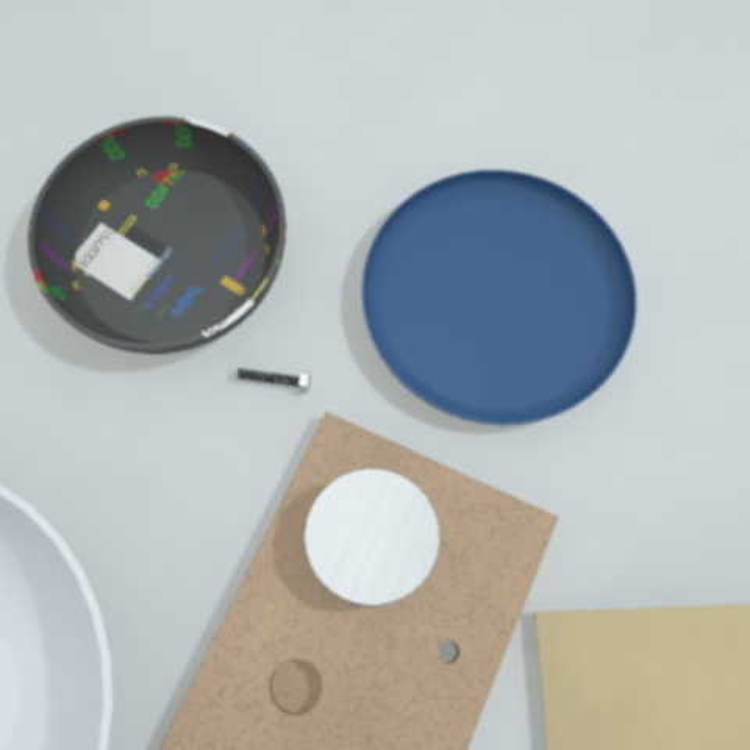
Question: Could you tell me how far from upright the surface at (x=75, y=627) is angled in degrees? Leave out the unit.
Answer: 39

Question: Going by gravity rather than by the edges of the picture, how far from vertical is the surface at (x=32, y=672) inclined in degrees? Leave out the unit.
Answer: 78

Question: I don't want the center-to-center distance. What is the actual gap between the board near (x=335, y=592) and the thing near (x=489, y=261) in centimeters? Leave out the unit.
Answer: 2.2

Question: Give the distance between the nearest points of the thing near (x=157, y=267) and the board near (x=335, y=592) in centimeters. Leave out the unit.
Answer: 5.7

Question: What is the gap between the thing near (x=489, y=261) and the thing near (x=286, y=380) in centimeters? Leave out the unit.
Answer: 3.3

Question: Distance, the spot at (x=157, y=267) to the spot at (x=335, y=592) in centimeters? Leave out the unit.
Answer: 18.5

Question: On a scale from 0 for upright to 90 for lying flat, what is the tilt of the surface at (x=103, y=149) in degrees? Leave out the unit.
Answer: 10

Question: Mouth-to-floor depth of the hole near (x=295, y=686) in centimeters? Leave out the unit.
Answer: 1.0

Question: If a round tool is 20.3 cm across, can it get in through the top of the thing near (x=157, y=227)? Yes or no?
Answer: no

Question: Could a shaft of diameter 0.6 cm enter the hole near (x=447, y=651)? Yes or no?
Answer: yes

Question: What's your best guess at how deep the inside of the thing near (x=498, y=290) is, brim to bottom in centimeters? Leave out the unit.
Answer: 1.2

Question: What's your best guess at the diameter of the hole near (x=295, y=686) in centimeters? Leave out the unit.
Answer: 2.2

